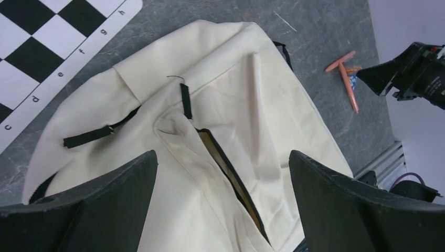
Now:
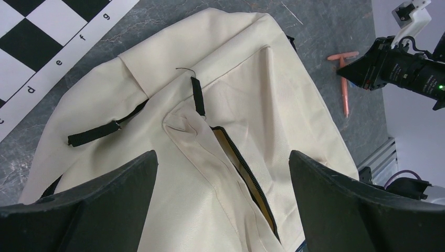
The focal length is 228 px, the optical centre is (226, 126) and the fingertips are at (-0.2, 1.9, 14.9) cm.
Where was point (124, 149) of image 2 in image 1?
[117, 151]
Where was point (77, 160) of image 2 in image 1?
[72, 160]
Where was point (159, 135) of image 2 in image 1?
[150, 137]
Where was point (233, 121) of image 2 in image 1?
[220, 124]
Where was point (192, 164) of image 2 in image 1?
[181, 165]
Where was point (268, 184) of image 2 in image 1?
[252, 183]
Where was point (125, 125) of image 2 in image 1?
[119, 129]
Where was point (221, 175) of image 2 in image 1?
[208, 175]
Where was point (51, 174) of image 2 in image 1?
[46, 173]
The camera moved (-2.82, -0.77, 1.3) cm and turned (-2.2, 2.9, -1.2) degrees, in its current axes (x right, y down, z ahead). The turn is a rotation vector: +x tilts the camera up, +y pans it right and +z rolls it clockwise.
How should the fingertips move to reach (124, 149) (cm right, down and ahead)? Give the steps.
Same point in image 1: (117, 151)
Lens distortion: small
Without the rotation = (117, 151) rotated by (2.2, -2.9, 1.2) degrees = (102, 140)
Shift in x = 102 - 124 = -22 px
Pixels from centre = 102 - 226 = -124 px
Depth = (focal length × move right - pixels from centre × move ahead) / shift = (228 × (-2.82) - (-124) × 1.3) / (-22) = (-642.96 - (-161.2)) / (-22) = -481.76 / (-22) = 21.9 cm
Right of the camera = (x - centre x) × depth / focal length = (124 - 226) × 21.9 / 228 = -9.8 cm
Down from the camera = (y - centre y) × depth / focal length = (149 - 126) × 21.9 / 228 = 2.2 cm
From the fingertips = (right, down, depth) - fingertips = (-9.8, 2.2, 21.9) - (-0.2, 1.9, 14.9) = (-9.6, 0.3, 7.0) cm
Is that point where the fingertips would close? no
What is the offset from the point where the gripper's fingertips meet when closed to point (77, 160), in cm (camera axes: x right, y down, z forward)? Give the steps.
Same point in image 1: (72, 160)
Lens distortion: small
Without the rotation = (72, 160) rotated by (2.2, -2.9, 1.2) degrees = (55, 149)
Shift in x = 55 - 77 = -22 px
Pixels from centre = 55 - 226 = -171 px
Depth = (focal length × move right - pixels from centre × move ahead) / shift = (228 × (-2.82) - (-171) × 1.3) / (-22) = (-642.96 - (-222.3)) / (-22) = -420.66 / (-22) = 19.1 cm
Right of the camera = (x - centre x) × depth / focal length = (77 - 226) × 19.1 / 228 = -12.5 cm
Down from the camera = (y - centre y) × depth / focal length = (160 - 126) × 19.1 / 228 = 2.8 cm
From the fingertips = (right, down, depth) - fingertips = (-12.5, 2.8, 19.1) - (-0.2, 1.9, 14.9) = (-12.3, 0.9, 4.2) cm
Is that point where the fingertips would close? no
